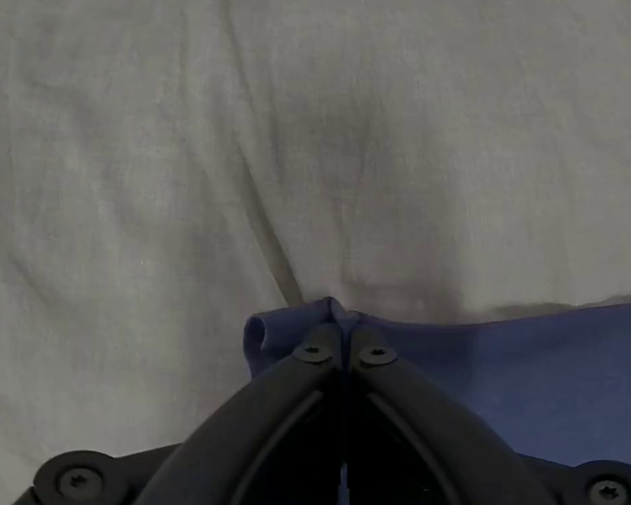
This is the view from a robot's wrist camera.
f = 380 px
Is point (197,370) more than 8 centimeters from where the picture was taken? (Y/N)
Y.

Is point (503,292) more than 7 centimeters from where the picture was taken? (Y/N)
Y.

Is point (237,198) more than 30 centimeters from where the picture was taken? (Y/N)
N.

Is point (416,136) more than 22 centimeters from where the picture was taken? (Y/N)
N.

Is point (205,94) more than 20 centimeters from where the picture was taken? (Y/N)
N.

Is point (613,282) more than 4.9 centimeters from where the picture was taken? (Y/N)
Y.

